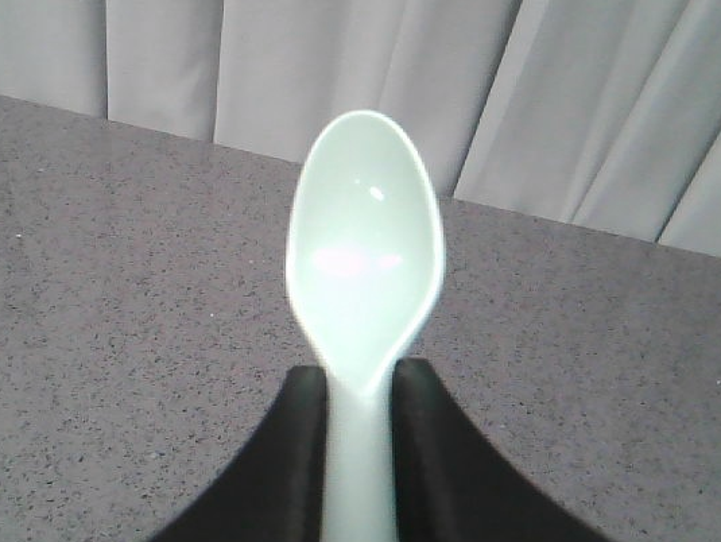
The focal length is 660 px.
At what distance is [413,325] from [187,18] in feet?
1.961

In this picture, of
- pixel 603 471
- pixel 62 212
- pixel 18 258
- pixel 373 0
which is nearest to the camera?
pixel 603 471

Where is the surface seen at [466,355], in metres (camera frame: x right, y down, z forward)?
(0.086, 0.068, 0.543)

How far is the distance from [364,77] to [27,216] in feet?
1.123

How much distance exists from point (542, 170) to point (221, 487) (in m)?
0.674

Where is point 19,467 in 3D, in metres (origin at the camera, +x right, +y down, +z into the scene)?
(-0.201, 0.116, 0.400)

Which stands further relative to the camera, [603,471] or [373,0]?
[373,0]

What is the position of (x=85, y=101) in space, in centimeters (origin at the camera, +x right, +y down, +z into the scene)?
(-29.9, -18.4, 71.8)

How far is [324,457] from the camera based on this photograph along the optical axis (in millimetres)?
105

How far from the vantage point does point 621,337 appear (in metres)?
0.594

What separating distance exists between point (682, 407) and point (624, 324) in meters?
0.094

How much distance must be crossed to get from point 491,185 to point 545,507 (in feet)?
2.162

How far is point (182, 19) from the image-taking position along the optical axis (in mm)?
649

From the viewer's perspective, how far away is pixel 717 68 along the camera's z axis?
2.017 feet

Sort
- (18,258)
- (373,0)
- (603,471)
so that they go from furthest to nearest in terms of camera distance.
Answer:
(373,0) > (18,258) > (603,471)

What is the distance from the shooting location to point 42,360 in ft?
1.514

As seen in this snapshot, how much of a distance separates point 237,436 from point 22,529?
0.131m

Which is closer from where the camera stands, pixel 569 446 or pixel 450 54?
pixel 569 446

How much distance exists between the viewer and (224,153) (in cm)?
71.3

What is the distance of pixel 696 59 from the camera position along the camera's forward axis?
1.976 feet

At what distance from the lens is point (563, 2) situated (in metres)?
0.583

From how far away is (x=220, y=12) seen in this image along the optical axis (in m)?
0.646

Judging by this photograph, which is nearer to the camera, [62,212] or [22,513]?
[22,513]
